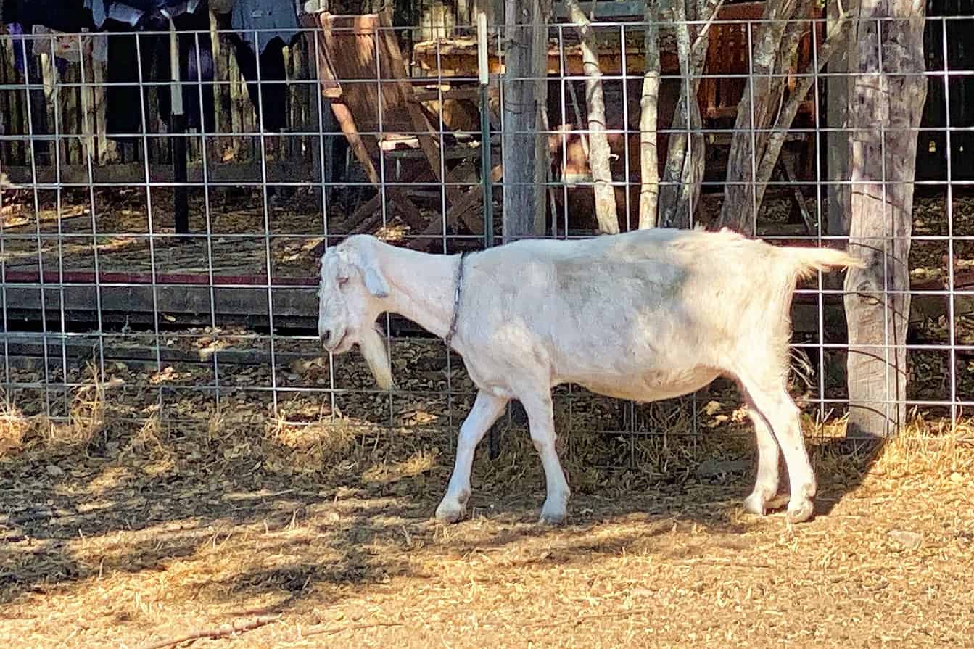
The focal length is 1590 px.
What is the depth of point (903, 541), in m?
5.719
